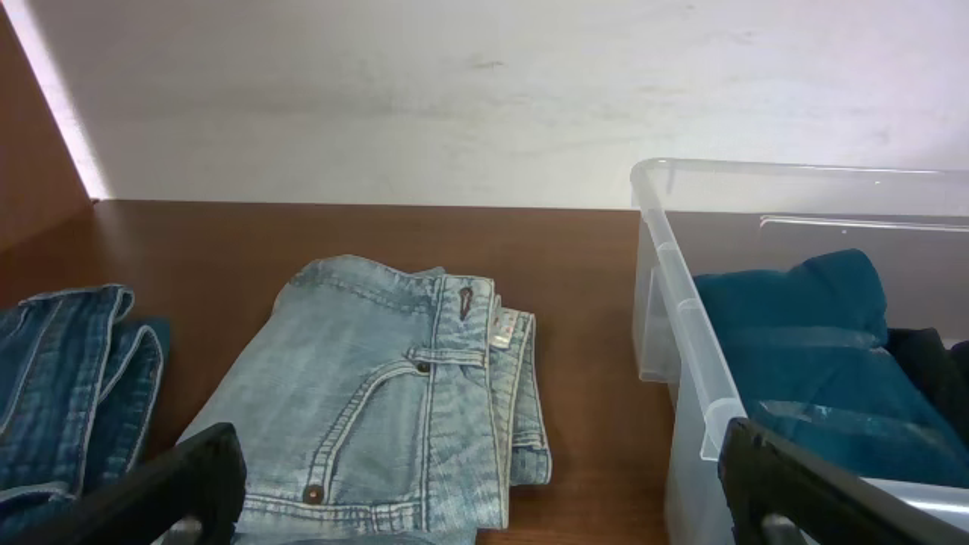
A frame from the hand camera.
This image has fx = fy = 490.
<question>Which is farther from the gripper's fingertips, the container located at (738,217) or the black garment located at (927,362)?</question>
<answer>The container</answer>
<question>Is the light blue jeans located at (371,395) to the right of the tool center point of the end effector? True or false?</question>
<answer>False</answer>
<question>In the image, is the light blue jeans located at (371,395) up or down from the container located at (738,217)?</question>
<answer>Down</answer>
